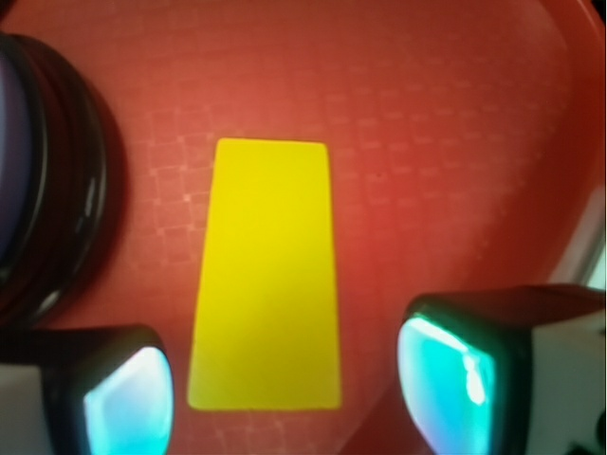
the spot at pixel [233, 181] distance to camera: 81 mm
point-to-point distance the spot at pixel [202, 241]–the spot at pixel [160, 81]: 47 mm
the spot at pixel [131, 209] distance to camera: 84 mm
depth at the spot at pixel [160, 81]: 87 mm
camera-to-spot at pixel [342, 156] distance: 89 mm
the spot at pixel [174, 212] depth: 85 mm
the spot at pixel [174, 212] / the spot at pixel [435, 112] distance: 82 mm
